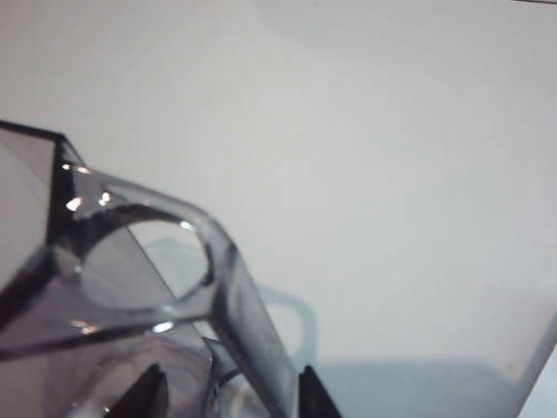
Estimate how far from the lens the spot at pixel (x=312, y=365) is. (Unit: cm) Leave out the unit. 16.8
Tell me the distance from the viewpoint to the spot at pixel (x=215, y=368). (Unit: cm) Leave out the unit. 17.2
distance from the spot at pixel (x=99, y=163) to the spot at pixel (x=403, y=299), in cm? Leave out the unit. 18.7
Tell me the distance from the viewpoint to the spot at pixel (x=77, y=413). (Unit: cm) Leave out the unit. 18.1
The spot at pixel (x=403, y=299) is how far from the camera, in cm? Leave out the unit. 17.2
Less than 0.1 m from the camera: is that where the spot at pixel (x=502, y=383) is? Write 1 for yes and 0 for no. 0
